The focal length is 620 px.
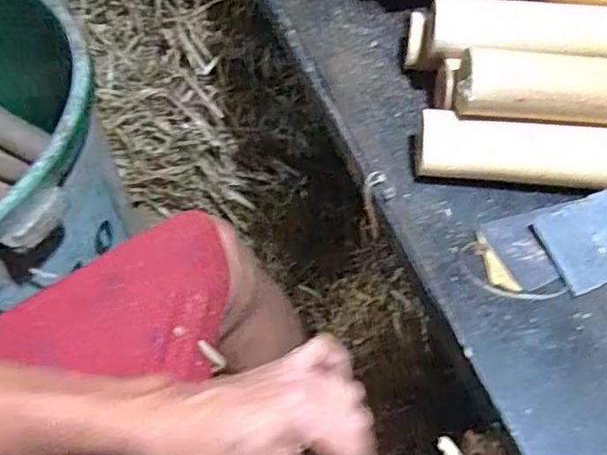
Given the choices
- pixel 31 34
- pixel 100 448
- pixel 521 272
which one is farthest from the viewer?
pixel 31 34

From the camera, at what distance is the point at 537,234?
0.434m

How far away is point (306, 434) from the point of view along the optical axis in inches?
14.77

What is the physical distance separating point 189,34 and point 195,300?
1.870 ft

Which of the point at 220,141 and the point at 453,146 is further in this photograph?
the point at 220,141

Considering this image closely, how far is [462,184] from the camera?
18.43 inches

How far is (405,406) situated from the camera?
712 millimetres

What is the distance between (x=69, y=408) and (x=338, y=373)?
16.9cm

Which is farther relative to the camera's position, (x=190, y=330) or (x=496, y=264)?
(x=190, y=330)

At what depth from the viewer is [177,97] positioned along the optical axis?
102.8cm

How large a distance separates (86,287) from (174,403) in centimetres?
16.0

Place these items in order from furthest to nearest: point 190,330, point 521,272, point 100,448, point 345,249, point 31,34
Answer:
point 345,249, point 31,34, point 190,330, point 521,272, point 100,448

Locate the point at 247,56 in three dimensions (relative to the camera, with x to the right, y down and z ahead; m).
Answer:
(-0.086, -0.271, 0.967)

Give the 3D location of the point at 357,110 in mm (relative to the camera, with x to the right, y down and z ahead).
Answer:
(47, -100, 516)

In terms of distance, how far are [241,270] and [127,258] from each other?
106 mm

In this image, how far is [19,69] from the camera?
85.3 cm

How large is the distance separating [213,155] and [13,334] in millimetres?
577

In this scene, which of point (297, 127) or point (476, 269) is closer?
point (476, 269)

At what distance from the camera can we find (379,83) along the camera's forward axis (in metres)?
0.537

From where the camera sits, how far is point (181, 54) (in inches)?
39.07

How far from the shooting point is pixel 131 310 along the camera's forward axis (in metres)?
0.500

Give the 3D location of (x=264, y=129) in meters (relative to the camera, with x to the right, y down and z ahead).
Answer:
(-0.061, -0.161, 0.998)

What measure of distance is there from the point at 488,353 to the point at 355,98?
0.247m
